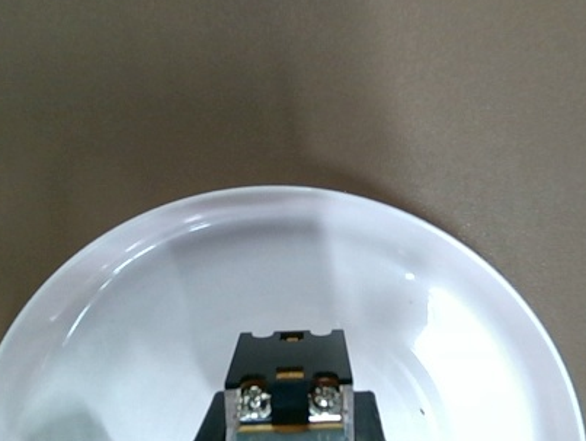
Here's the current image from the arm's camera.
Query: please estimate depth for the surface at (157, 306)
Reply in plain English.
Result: The surface at (157, 306) sits 7.0 inches from the camera.
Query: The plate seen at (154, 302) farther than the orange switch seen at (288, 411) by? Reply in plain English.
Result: The additional distance from the camera to the plate seen at (154, 302), beyond the orange switch seen at (288, 411), is 2.2 inches.
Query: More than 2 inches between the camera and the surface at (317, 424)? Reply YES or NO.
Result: YES
